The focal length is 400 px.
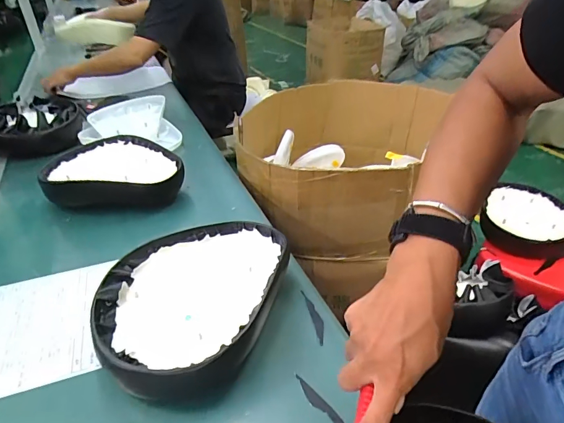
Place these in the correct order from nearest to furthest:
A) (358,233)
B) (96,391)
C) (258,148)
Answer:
(96,391) → (358,233) → (258,148)

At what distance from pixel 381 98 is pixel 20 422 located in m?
1.42

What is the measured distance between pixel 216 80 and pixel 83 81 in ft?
1.64

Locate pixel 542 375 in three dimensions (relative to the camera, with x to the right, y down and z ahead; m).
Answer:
(0.245, 0.154, 0.372)

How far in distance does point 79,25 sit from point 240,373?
1.58 meters

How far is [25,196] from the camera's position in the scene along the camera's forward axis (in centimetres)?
83.0

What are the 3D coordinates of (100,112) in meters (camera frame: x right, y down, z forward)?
(-0.524, -0.285, 1.142)

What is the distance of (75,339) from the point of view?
0.53m

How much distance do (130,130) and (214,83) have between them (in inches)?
26.72

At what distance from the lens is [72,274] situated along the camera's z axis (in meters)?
0.63

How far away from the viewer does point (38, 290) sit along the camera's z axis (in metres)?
0.61

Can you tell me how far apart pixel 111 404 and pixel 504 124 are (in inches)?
20.18

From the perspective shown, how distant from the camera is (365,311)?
1.044ft

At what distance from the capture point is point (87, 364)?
1.636 feet

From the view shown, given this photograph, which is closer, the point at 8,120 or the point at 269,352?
the point at 269,352

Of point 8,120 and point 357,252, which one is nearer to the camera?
point 357,252

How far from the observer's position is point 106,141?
920mm

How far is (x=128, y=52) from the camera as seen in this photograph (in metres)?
1.33

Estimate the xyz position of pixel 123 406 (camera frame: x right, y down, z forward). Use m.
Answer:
(-0.183, 0.225, 0.457)

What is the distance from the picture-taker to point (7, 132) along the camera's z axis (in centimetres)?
97.7

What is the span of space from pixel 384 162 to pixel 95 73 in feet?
3.51

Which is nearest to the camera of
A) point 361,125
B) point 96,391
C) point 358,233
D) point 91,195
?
point 96,391

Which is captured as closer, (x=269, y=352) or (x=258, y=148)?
(x=269, y=352)
